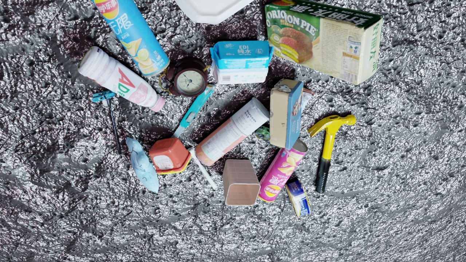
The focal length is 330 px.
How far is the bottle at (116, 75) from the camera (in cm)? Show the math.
Edges: (83, 57), (163, 105)
Real size across the view ≈ 21.2 cm
Size in pixels = √((163 - 83)² + (105 - 57)²) = 93 px
Depth = focal length · real size / size in pixels = 330 · 21.2 / 93 = 75.2 cm
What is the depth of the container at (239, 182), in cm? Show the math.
Edges: (241, 159), (241, 205)
Real size across the view ≈ 13.4 cm
Size in pixels = 205 - 159 = 46 px
Depth = focal length · real size / size in pixels = 330 · 13.4 / 46 = 96.1 cm
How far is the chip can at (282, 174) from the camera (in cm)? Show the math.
Edges: (300, 140), (260, 199)
Real size across the view ≈ 21.3 cm
Size in pixels = √((300 - 260)² + (199 - 140)²) = 71 px
Depth = focal length · real size / size in pixels = 330 · 21.3 / 71 = 99.0 cm
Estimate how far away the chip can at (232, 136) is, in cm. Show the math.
Edges: (199, 160), (263, 106)
Real size across the view ≈ 22.3 cm
Size in pixels = √((263 - 199)² + (160 - 106)²) = 84 px
Depth = focal length · real size / size in pixels = 330 · 22.3 / 84 = 87.6 cm
